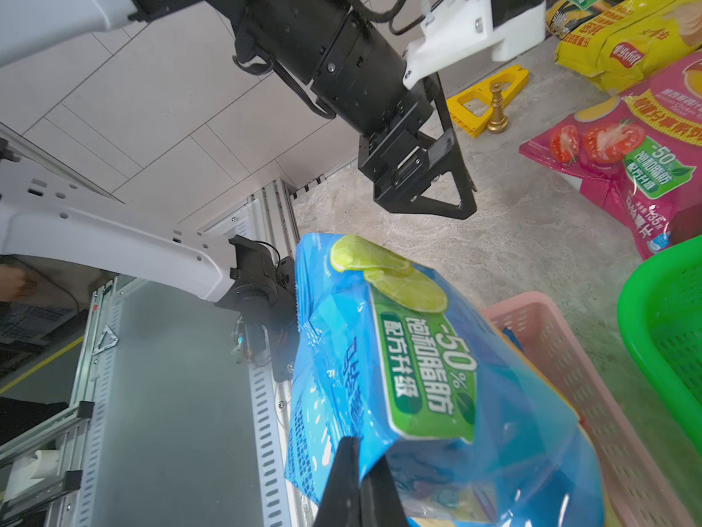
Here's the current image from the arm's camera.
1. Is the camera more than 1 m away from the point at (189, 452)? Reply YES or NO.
NO
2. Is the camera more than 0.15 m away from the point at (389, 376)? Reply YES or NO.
NO
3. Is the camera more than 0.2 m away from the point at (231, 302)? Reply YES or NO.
YES
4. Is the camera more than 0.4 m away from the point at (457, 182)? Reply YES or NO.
NO
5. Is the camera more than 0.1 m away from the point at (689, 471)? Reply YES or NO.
YES
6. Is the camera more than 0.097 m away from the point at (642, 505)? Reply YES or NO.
YES
